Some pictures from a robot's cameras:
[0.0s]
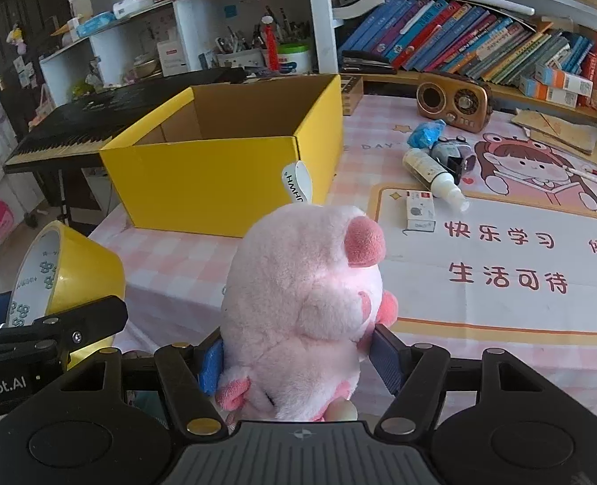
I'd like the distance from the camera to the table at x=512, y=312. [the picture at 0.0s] Roughly 24.2 centimeters.
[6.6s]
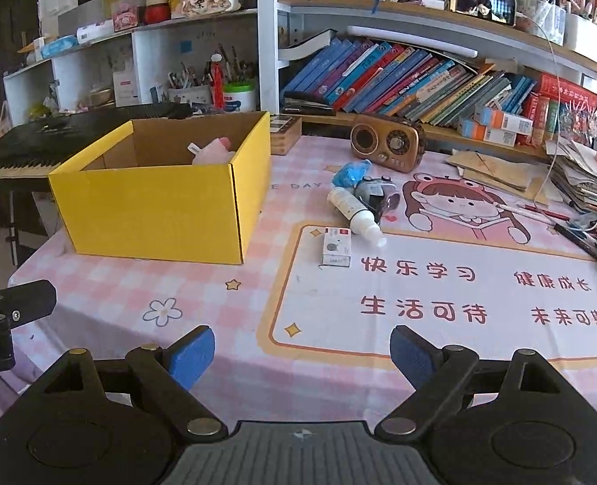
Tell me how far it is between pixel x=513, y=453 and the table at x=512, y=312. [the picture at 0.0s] About 25.1 centimeters, straight-line.
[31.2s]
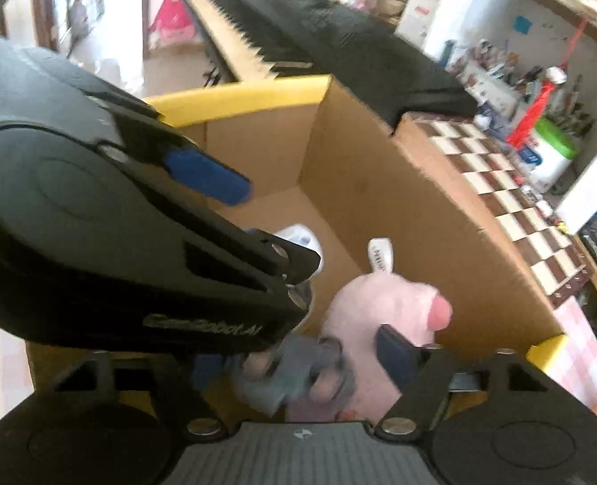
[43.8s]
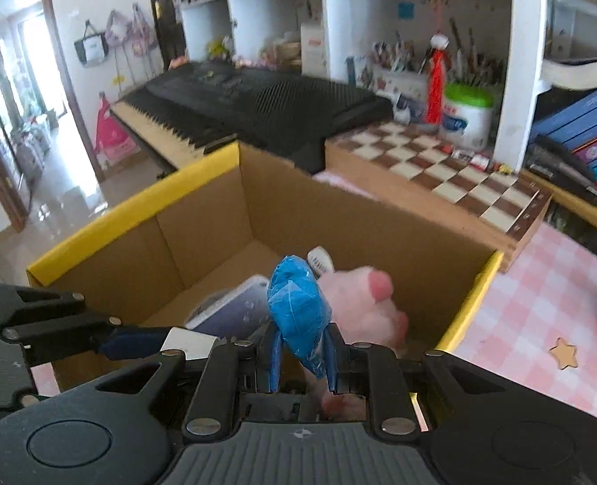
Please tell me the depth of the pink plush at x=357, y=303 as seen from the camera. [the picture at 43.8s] Approximately 19.6 centimeters.
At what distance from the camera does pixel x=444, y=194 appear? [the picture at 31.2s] That's 17.6 centimeters.
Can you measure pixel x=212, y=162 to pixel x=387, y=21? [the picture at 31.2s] Around 77.7 centimeters, point to point.
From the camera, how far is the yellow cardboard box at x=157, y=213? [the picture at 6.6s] 32.4 centimeters from the camera.
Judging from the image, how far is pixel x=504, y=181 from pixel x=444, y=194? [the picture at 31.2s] 22.8 centimeters
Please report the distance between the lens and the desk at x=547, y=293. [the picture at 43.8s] That's 27.0 centimeters.
